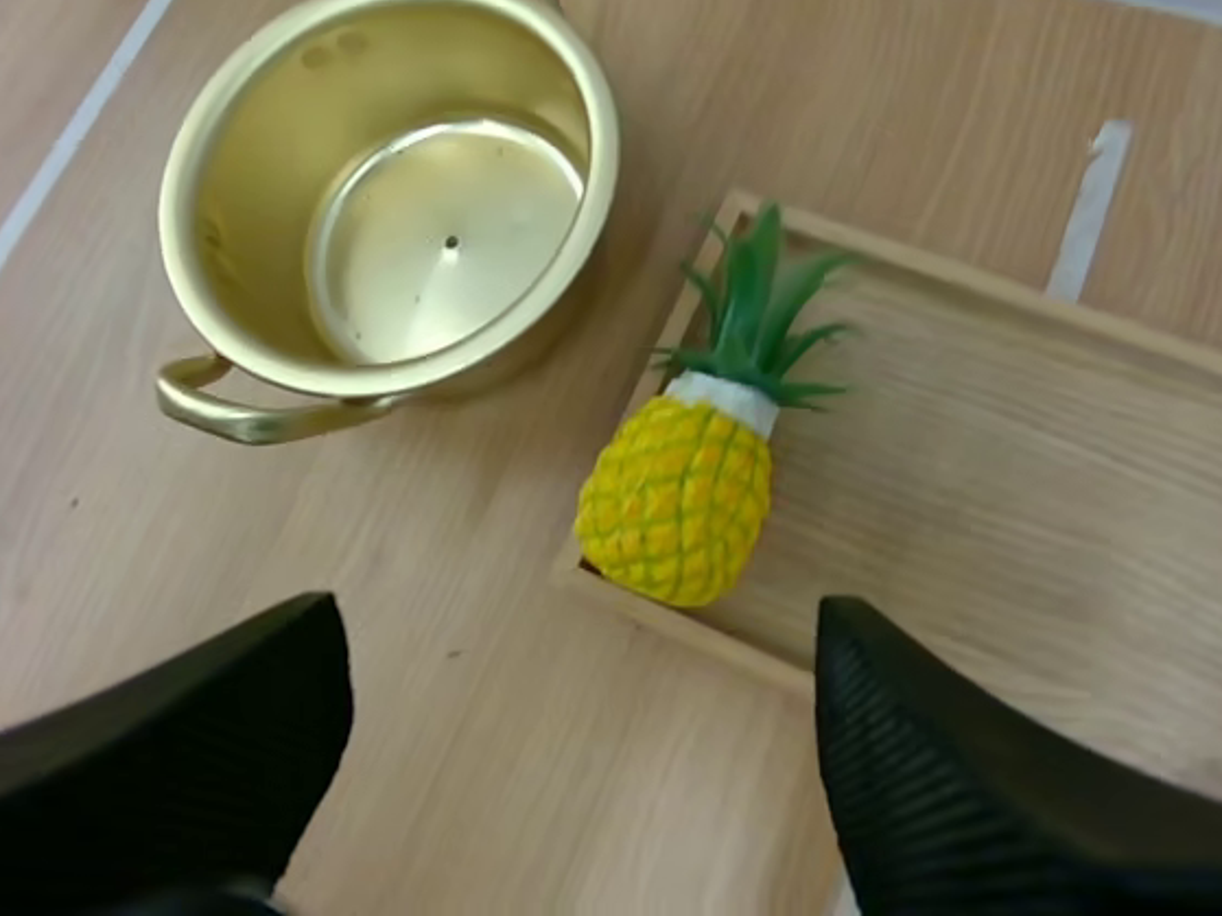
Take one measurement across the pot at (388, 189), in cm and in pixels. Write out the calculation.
Actual size ≈ 17.8 cm
Edge pixels: (157, 397), (576, 36)
Size in pixels = √((576 − 157)² + (397 − 36)²) = 553 px
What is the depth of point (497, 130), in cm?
36.7
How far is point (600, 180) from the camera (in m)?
0.278
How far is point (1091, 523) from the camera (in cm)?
28.8
